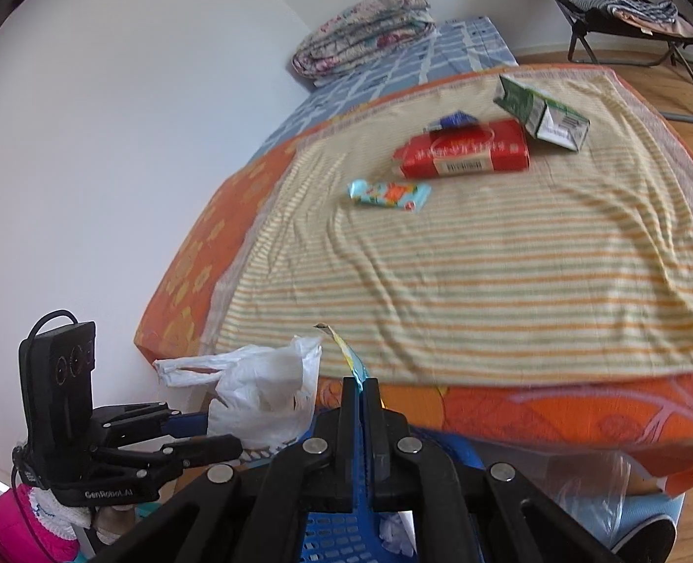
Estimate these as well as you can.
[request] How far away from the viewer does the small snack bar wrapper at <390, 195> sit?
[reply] About 32 cm
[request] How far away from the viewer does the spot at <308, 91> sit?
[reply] About 140 cm
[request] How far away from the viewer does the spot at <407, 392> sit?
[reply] About 20 cm
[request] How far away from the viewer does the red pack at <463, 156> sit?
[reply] About 27 cm
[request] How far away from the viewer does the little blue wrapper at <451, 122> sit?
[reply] About 30 cm
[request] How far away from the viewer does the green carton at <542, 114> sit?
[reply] About 20 cm
